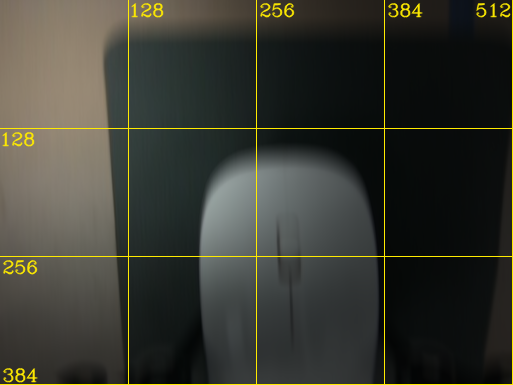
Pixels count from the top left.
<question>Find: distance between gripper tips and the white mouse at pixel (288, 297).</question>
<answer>Roughly 41 mm</answer>
